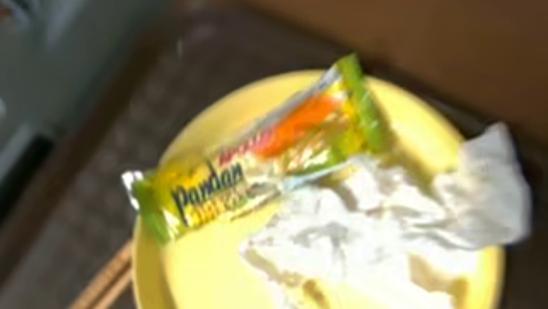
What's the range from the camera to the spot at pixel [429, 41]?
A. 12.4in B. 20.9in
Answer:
A. 12.4in
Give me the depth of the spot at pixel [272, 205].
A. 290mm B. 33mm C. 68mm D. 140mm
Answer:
A. 290mm
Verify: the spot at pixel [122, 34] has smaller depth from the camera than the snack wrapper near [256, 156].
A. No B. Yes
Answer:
A. No
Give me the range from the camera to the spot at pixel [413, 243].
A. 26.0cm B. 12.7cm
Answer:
A. 26.0cm
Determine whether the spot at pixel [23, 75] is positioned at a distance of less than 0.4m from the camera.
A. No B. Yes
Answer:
B. Yes
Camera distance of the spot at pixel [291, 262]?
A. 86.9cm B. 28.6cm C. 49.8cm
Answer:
B. 28.6cm
